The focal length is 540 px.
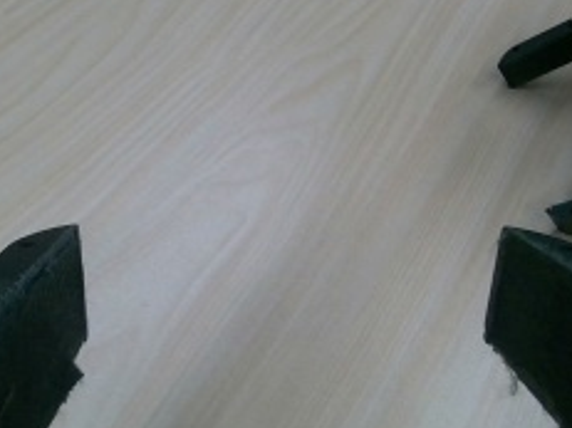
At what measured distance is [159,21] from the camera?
0.316m

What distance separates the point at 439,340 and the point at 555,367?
158 mm

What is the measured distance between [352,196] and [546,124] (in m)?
0.125

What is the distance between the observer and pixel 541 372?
0.087 meters

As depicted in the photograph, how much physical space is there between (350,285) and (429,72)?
5.86 inches

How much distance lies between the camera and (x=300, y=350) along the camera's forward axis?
22.6cm

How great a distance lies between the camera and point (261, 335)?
227 mm

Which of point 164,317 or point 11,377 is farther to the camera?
point 164,317

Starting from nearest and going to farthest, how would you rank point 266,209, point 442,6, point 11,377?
1. point 11,377
2. point 266,209
3. point 442,6

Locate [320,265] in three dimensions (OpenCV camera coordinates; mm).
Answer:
(15, 24, 247)

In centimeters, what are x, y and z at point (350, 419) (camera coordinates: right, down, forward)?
(2.5, 8.1, 21.4)

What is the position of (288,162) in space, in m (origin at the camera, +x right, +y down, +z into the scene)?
(0.001, -0.026, 0.275)

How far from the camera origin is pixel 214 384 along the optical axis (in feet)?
0.700

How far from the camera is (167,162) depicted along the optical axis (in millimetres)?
265

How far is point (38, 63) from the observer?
288 mm

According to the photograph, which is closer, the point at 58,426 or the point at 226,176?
the point at 58,426

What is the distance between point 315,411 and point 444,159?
0.488ft

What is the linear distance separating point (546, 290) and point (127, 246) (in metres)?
0.190

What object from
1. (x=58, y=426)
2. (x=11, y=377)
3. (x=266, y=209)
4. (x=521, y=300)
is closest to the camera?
(x=11, y=377)

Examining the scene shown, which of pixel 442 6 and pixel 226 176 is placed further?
pixel 442 6

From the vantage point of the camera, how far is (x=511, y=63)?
30.5cm

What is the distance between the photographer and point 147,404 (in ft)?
0.675

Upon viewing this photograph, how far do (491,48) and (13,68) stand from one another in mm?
280
